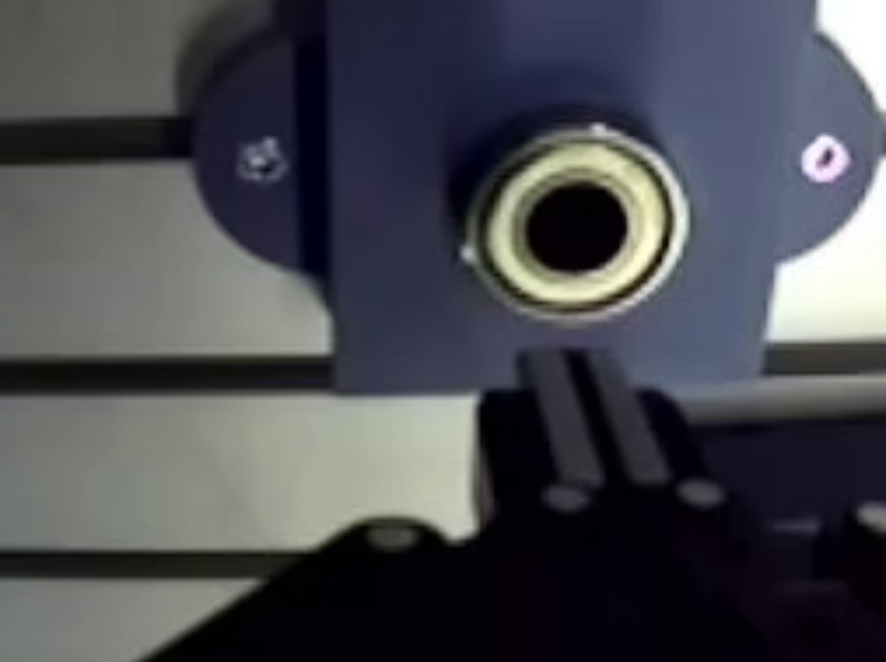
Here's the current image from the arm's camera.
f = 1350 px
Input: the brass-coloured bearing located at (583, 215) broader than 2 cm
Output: Yes
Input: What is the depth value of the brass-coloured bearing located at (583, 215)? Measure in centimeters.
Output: 20.4
